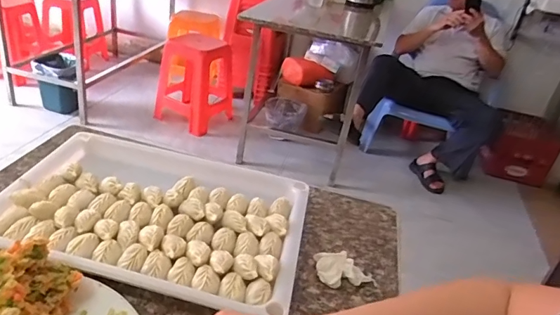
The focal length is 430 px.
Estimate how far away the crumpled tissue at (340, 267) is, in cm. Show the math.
Opposite edges: (319, 280), (371, 275)
Actual size ~ 6.6 cm
Apparent size = sqrt((371 - 319)**2 + (280 - 275)**2) = 52 px
Distance = focal length * actual size / apparent size = 430 * 6.6 / 52 = 54.6 cm
